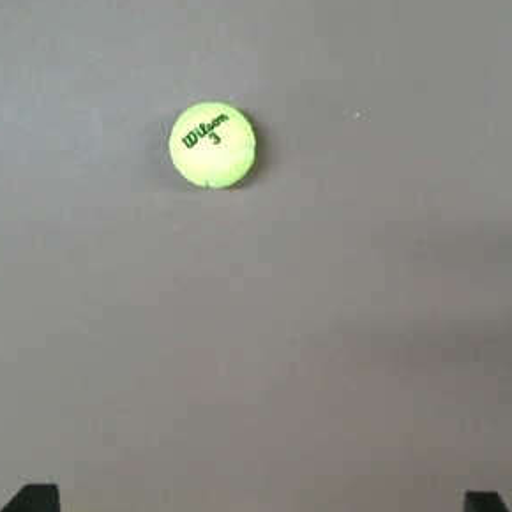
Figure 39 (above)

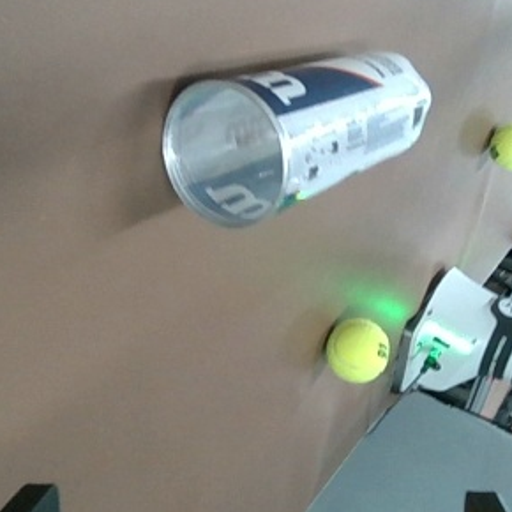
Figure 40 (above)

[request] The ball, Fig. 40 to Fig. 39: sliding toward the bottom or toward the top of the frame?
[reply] Toward the top
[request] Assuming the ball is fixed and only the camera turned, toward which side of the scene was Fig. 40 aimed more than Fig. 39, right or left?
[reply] Left
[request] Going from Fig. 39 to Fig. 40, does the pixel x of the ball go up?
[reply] Yes
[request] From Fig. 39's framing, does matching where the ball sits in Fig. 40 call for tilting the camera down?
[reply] No
